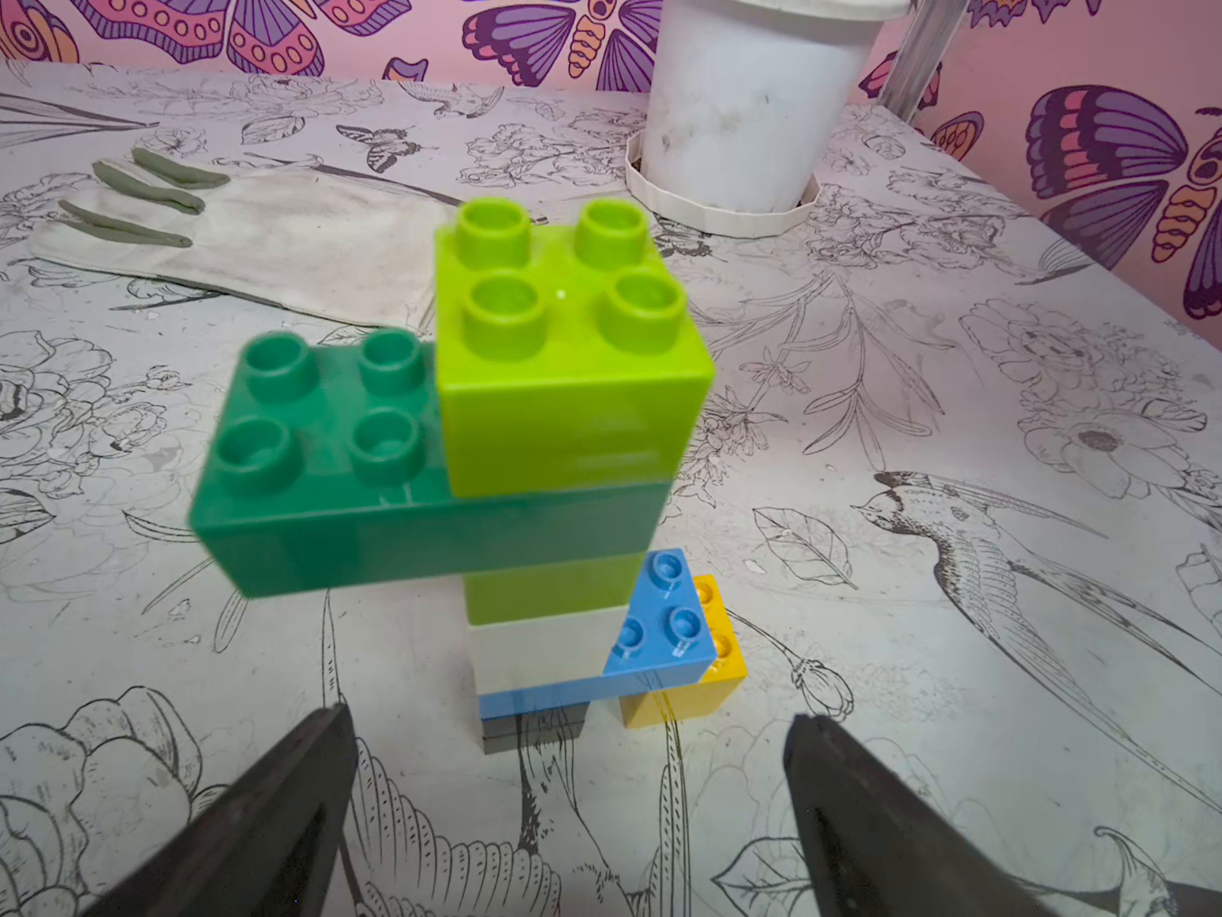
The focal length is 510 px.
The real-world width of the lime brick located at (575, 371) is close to 3.1 centimeters.
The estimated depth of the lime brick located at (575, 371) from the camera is 5.7 centimeters.
